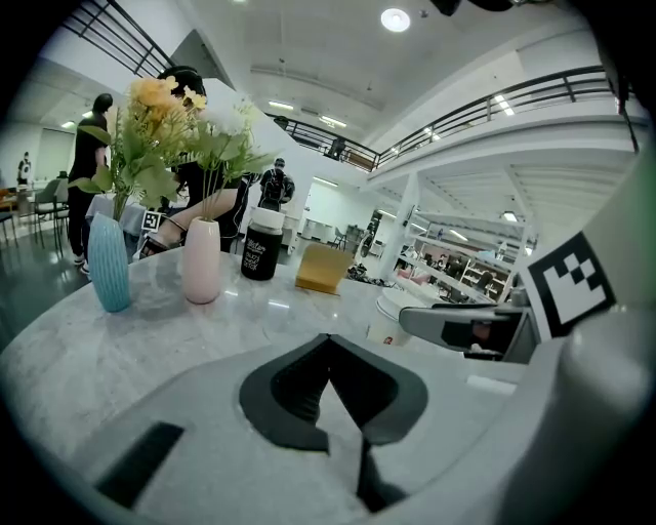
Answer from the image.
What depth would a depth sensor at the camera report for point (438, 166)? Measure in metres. About 2.01 m
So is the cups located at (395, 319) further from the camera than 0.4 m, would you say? No
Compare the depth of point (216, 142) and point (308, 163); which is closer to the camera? Point (216, 142)
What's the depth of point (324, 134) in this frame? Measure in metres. About 4.27 m
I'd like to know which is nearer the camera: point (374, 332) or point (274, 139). Point (374, 332)
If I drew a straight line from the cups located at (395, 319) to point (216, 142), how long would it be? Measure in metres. About 0.33 m
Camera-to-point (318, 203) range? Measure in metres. About 5.13 m
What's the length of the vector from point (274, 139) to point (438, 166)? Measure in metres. About 3.09 m
